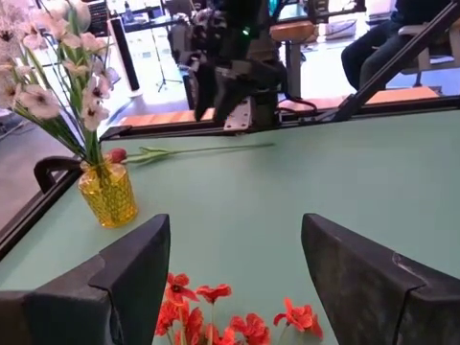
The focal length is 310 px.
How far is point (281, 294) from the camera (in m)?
0.320
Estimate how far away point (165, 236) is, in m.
0.095
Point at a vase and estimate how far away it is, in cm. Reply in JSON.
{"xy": [104, 185], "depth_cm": 43.5}
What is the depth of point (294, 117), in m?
0.639
